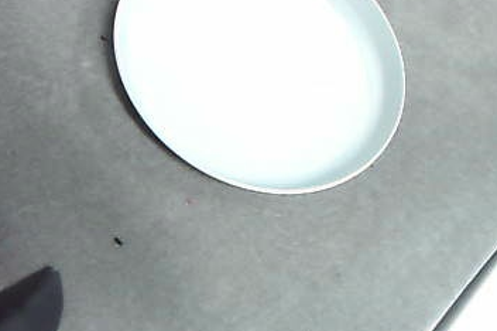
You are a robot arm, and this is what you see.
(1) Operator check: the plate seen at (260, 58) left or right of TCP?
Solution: left
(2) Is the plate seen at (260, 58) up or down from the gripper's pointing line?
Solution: down
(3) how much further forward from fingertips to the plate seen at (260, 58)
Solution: 11.6 inches
